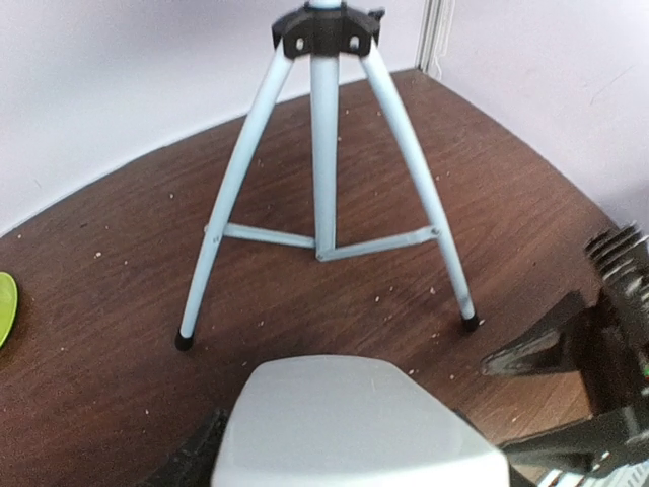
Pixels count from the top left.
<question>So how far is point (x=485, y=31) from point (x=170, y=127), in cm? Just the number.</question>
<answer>66.2</answer>
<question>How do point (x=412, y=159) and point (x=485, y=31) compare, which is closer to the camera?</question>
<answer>point (x=412, y=159)</answer>
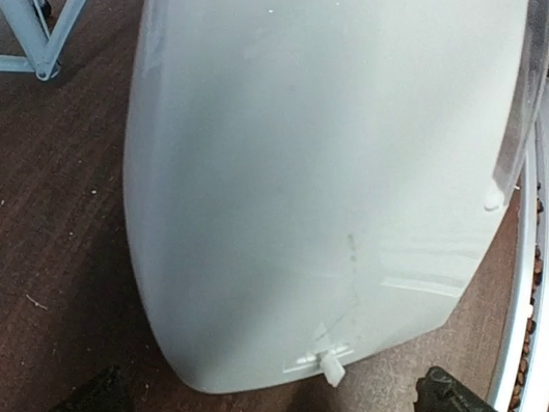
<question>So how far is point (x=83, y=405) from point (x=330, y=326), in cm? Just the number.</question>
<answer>6.8</answer>
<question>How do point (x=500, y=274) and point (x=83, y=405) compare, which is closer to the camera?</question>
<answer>point (x=83, y=405)</answer>
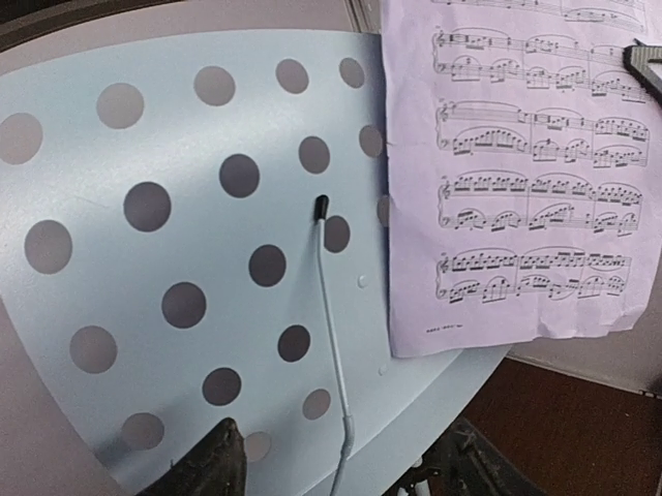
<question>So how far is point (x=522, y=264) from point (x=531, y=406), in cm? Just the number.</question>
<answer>62.7</answer>
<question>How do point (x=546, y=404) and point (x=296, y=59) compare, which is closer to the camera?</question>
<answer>point (x=296, y=59)</answer>
